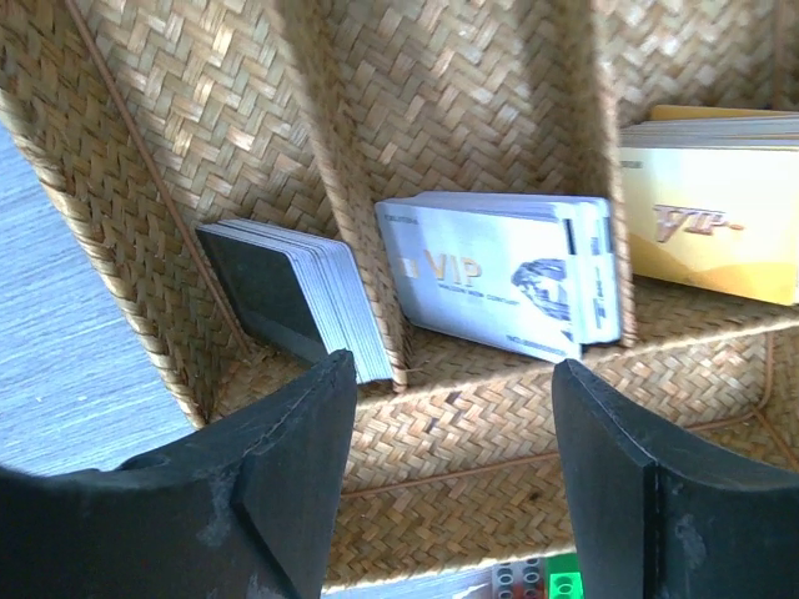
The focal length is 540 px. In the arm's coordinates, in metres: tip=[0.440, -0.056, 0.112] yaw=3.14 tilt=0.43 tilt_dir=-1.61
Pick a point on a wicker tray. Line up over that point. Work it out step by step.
Wicker tray: at (311, 109)
Going straight down, the gripper lands at: (452, 273)
Error right in the picture ≈ -0.040 m
Error up in the picture ≈ 0.062 m
Picture right, in the arm's axes = (cos(yaw), sin(yaw)) = (cos(3.14), sin(3.14)) = (-1.000, 0.002)
Picture up, in the arm's axes = (-sin(yaw), cos(yaw)) = (-0.002, -1.000)
Move = error right * picture right + error up * picture up = -0.040 * (-1.000, 0.002) + 0.062 * (-0.002, -1.000) = (0.040, -0.062) m
New position = tip + move = (0.440, -0.056) + (0.040, -0.062) = (0.480, -0.118) m
Distance to move = sqrt(0.040^2 + (-0.062)^2) = 0.074 m
Lined up already (within 0.02 m)? 0.074 >= 0.02, so no
